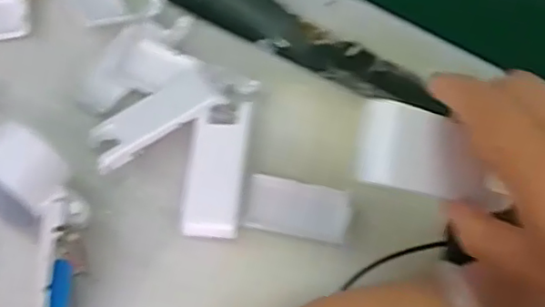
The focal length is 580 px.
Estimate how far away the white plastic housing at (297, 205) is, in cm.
40.2
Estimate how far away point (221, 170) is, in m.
0.398
